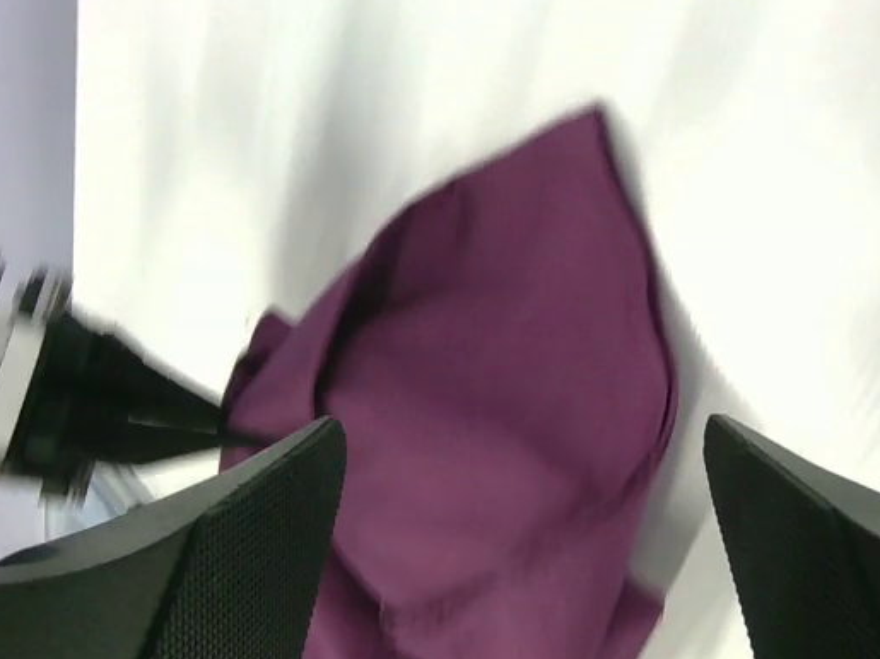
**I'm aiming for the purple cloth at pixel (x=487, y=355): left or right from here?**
left

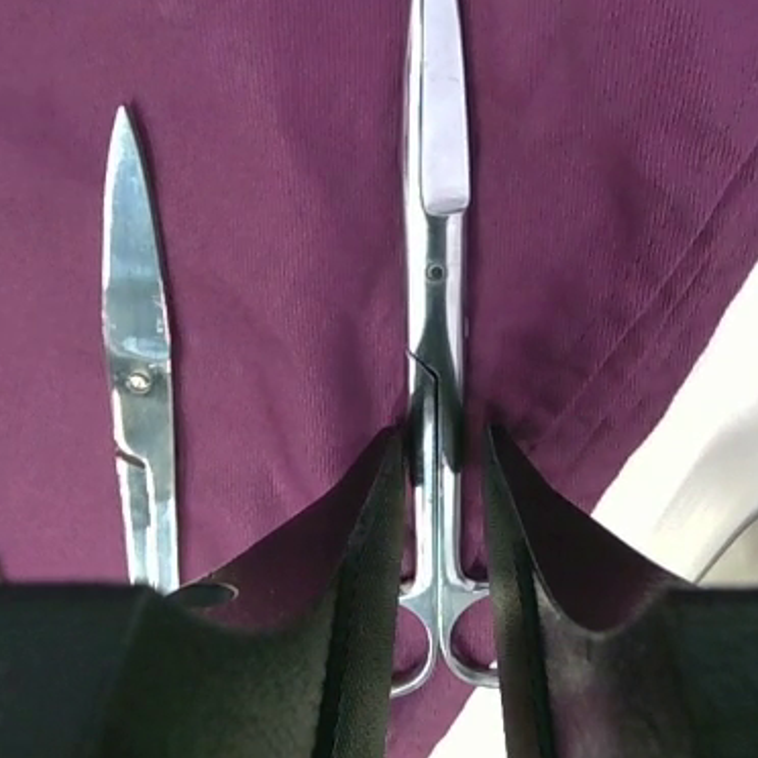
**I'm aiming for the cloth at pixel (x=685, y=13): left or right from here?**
right

